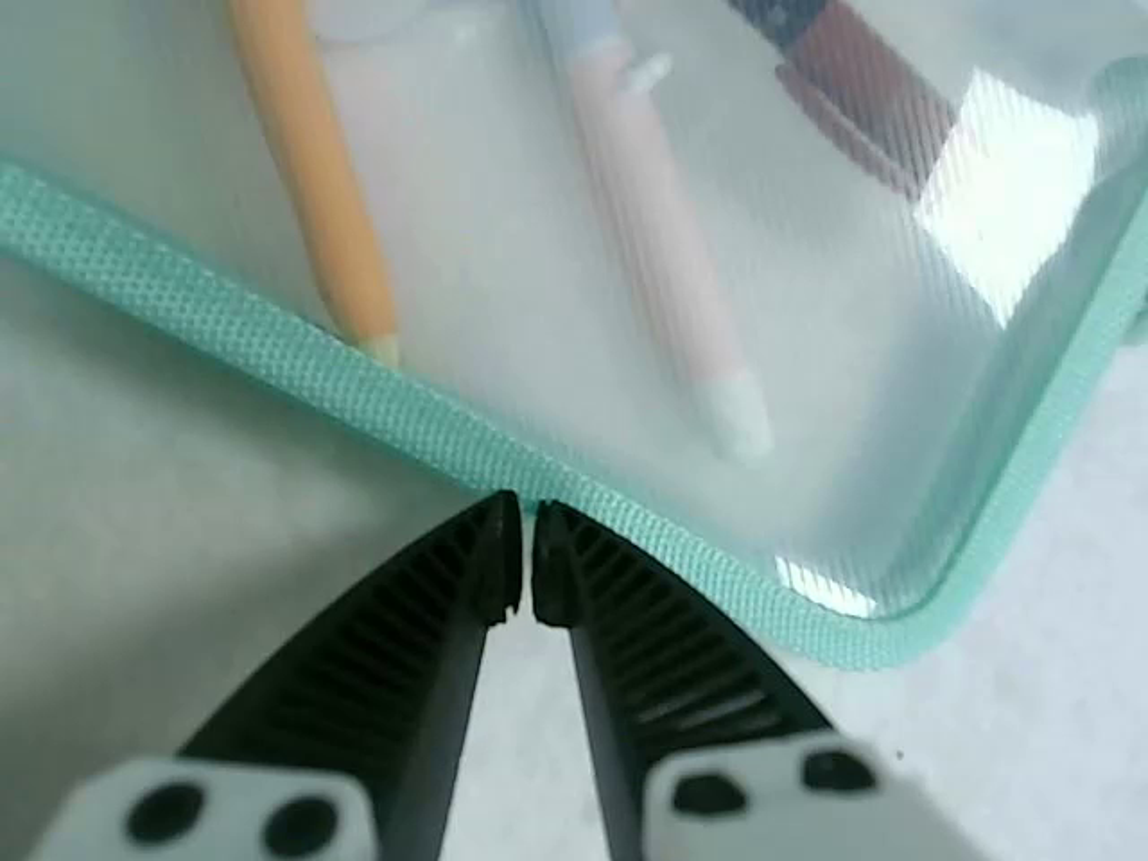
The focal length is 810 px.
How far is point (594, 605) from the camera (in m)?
0.108
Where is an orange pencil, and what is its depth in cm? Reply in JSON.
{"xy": [325, 198], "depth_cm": 15.1}
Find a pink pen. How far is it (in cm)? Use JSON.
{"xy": [657, 235], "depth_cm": 16.8}
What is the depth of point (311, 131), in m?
0.149
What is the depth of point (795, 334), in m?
0.179
